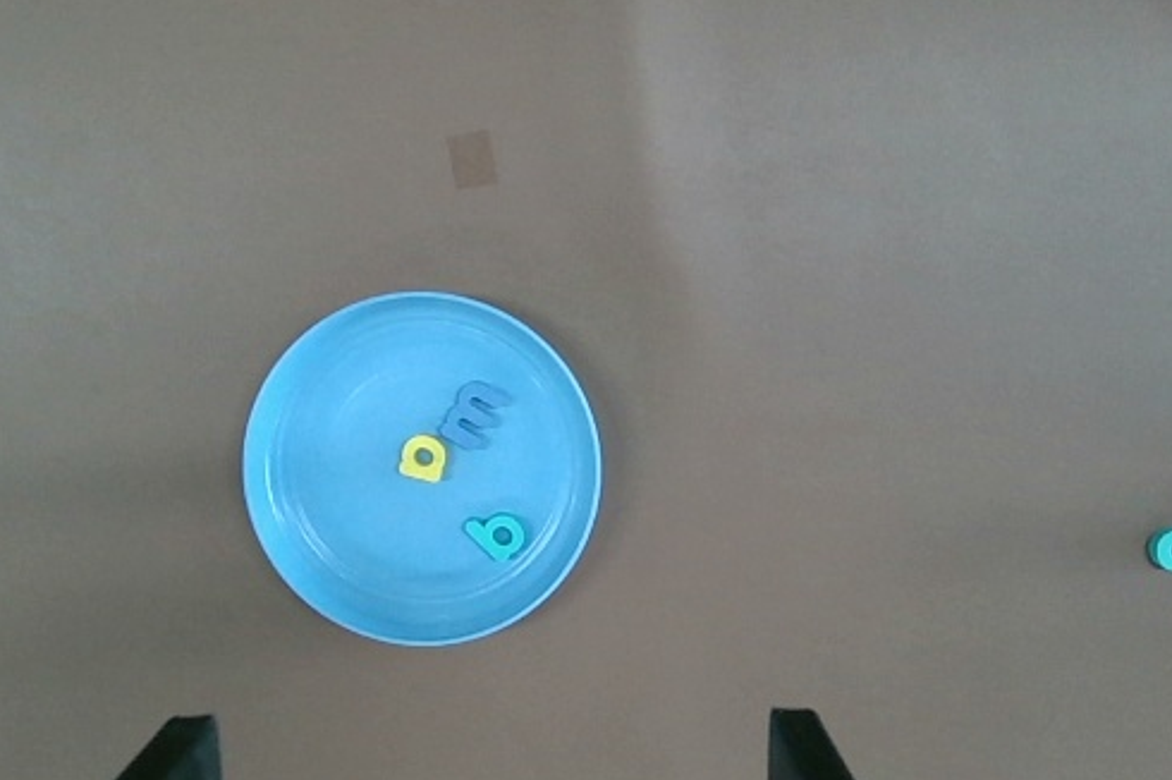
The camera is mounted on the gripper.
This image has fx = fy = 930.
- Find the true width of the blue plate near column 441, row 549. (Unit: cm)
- 19.7 cm
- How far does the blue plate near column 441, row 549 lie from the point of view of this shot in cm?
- 53.6 cm
